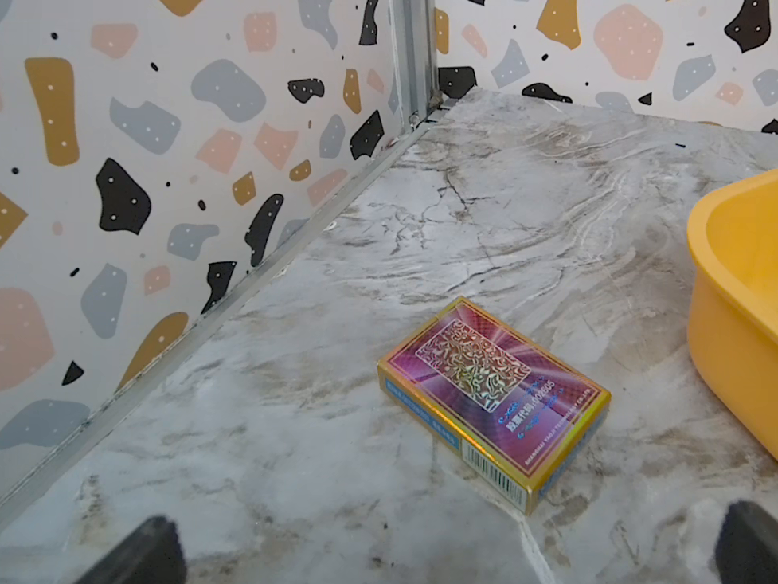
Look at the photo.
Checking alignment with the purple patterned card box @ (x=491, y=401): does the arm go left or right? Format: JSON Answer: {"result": "right"}
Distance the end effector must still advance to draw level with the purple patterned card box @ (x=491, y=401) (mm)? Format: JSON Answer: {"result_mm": 114}
